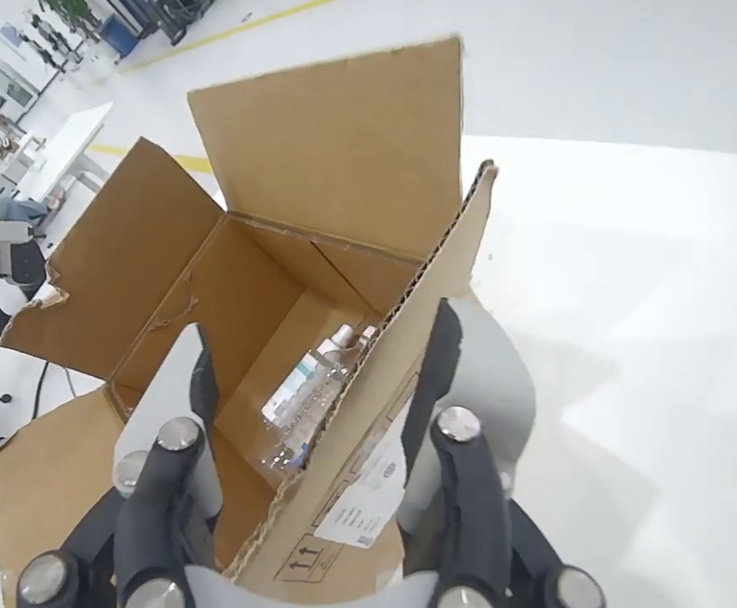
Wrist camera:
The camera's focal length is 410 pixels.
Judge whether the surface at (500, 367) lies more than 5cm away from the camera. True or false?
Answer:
True
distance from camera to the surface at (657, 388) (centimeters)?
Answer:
Approximately 31.9cm
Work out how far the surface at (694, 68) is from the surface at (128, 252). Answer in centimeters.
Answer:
Approximately 158.3cm
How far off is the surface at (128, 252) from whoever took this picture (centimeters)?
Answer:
Approximately 34.0cm
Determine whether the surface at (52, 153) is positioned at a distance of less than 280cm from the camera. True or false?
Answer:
True
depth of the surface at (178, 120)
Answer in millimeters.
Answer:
Approximately 2857mm
